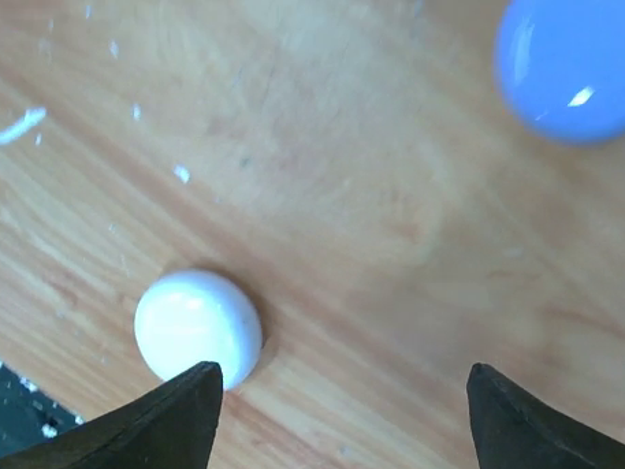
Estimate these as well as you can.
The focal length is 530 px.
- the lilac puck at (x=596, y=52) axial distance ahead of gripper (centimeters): 5.6
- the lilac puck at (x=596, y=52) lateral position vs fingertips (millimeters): 66 right
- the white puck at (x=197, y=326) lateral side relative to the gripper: left
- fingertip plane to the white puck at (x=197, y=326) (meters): 0.040
